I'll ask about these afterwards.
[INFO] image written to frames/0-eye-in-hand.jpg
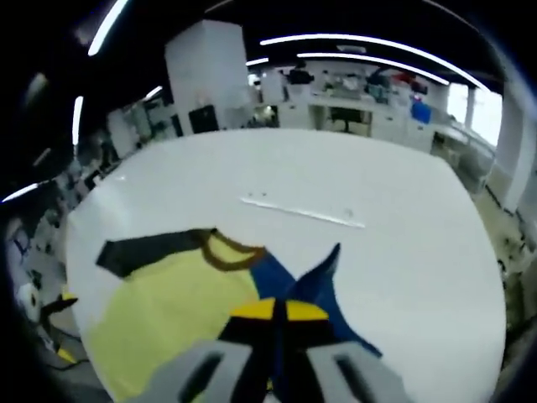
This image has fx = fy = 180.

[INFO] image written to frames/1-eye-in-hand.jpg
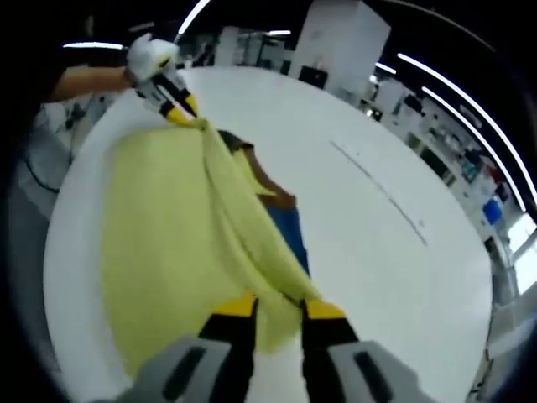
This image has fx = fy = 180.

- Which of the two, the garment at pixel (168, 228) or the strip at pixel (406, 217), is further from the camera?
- The strip
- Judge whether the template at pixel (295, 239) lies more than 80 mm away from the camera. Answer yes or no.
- Yes
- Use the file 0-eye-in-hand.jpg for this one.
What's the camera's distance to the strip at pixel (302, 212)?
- About 371 mm
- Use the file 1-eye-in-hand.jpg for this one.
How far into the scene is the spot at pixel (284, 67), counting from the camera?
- About 2365 mm
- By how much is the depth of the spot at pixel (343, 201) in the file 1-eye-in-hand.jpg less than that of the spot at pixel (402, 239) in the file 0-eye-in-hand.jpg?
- 45 mm
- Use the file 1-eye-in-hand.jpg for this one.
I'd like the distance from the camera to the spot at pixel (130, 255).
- About 114 mm
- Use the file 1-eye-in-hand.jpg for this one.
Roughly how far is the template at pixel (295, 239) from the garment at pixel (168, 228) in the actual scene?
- About 121 mm
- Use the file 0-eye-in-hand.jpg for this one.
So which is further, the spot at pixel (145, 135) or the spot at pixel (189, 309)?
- The spot at pixel (145, 135)
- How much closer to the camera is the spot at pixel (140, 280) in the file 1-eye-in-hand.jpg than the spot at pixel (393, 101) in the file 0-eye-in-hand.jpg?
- 1209 mm
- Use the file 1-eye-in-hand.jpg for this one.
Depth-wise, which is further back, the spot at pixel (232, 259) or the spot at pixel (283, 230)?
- The spot at pixel (283, 230)
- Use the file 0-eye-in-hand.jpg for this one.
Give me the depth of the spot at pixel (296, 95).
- About 1789 mm
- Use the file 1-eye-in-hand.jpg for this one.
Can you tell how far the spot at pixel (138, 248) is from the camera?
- About 119 mm
